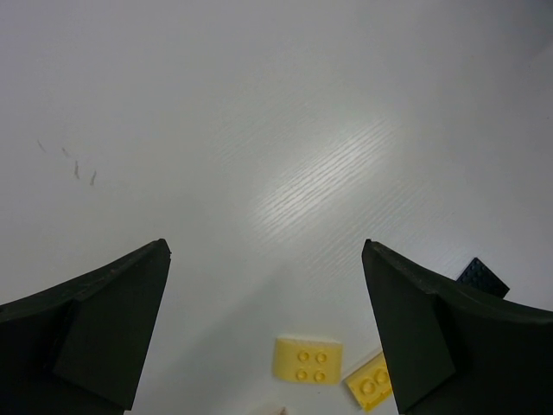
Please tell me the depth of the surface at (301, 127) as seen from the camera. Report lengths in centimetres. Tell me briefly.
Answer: The depth of the surface at (301, 127) is 33.8cm.
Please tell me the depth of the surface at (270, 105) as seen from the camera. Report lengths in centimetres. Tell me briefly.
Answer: The depth of the surface at (270, 105) is 33.8cm.
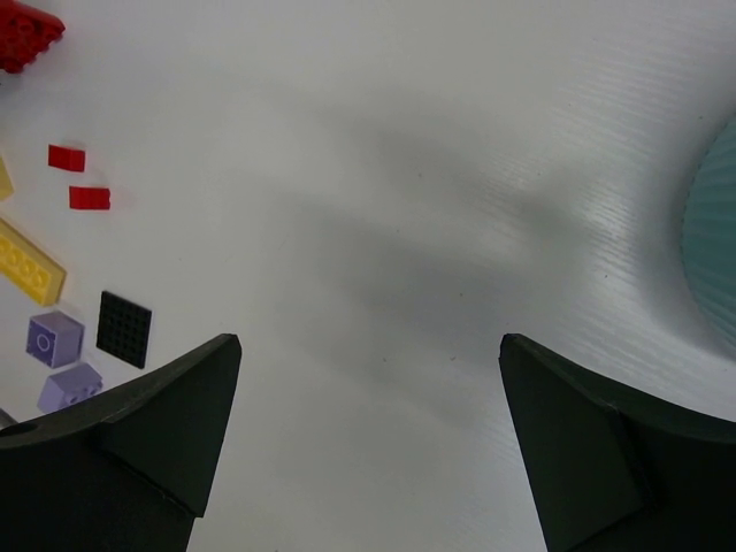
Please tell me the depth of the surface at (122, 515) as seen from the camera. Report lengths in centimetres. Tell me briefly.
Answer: The depth of the surface at (122, 515) is 8.0cm.
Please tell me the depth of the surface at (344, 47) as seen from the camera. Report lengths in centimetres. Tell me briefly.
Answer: The depth of the surface at (344, 47) is 25.0cm.
